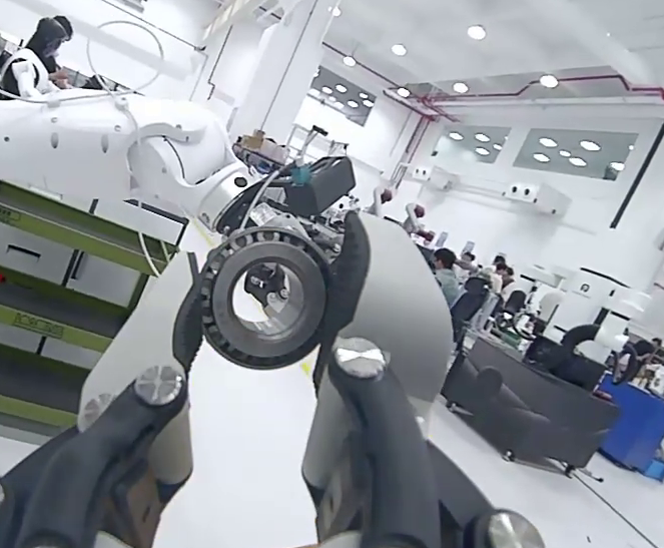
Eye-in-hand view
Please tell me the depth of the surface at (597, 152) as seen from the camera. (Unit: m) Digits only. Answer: 6.3
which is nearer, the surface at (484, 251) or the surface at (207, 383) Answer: surface at (207, 383)
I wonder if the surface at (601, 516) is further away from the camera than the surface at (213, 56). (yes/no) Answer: No
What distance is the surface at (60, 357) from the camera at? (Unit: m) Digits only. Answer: 1.7
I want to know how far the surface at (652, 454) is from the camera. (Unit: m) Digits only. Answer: 4.3
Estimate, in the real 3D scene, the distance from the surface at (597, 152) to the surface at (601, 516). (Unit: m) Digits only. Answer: 4.6
